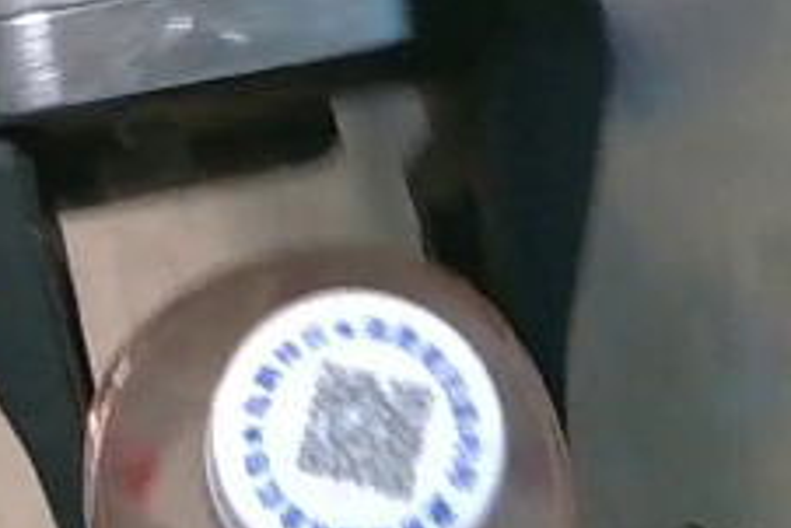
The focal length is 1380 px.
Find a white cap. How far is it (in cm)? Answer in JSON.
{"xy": [355, 463], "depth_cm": 13.1}
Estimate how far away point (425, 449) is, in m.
0.13
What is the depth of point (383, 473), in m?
0.13
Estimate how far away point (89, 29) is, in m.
0.13
